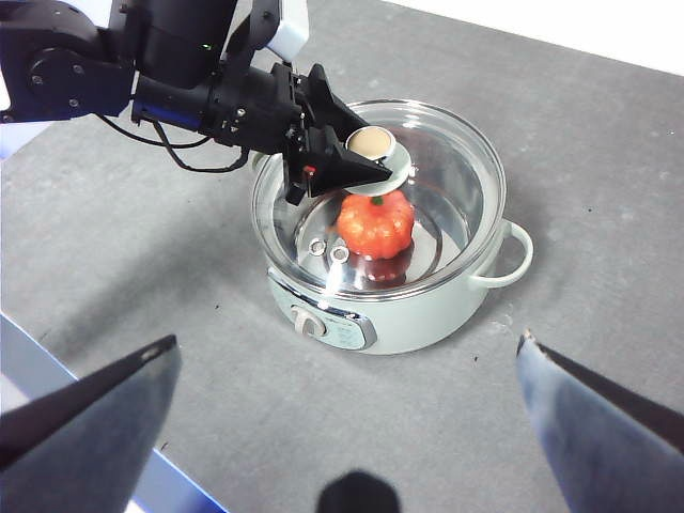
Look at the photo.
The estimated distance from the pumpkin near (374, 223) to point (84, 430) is 408 mm.
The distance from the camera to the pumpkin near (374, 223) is 484 mm.
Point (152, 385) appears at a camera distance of 110 mm.
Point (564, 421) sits 108 mm from the camera.
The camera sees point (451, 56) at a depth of 787 mm.
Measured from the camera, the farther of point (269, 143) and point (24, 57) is point (269, 143).
